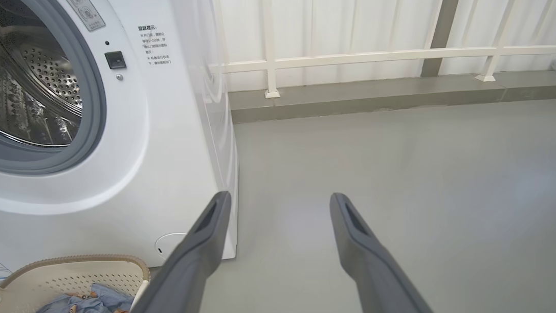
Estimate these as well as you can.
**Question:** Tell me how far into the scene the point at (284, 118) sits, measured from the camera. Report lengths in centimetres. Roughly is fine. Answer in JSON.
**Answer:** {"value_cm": 112}

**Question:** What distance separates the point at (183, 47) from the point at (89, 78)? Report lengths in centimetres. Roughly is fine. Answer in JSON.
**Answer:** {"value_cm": 14}

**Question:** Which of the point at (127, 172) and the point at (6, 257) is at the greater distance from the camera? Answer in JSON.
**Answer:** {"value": "point at (6, 257)"}

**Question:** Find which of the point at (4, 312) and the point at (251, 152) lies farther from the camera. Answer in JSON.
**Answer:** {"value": "point at (251, 152)"}

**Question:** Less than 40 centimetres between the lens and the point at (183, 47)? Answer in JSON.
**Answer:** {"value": true}

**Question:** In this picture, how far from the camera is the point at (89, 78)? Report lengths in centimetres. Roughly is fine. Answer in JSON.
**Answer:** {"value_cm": 33}

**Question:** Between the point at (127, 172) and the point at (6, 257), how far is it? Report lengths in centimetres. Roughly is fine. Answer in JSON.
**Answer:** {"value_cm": 38}

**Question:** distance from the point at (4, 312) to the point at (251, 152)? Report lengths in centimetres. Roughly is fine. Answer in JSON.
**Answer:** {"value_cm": 74}

